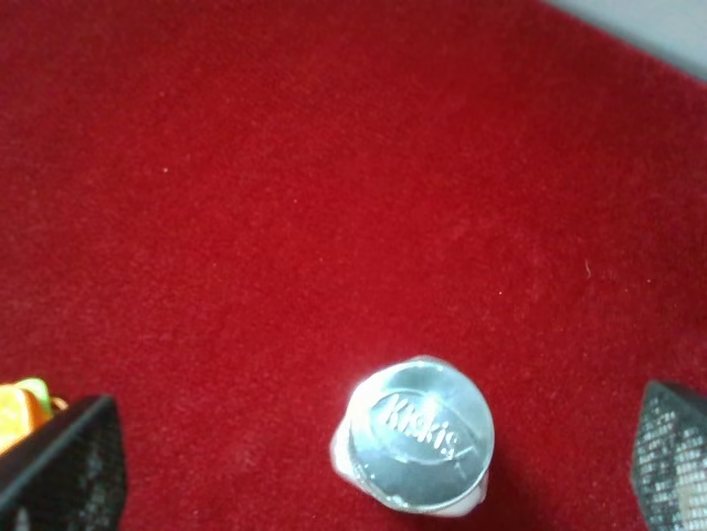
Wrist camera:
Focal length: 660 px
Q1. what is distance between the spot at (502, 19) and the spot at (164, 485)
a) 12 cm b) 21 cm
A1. b

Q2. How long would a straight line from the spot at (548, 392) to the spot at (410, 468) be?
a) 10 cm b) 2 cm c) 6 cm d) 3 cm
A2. a

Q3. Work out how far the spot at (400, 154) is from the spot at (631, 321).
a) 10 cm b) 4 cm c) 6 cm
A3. a

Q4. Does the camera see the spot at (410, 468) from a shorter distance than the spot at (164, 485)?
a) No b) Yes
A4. b

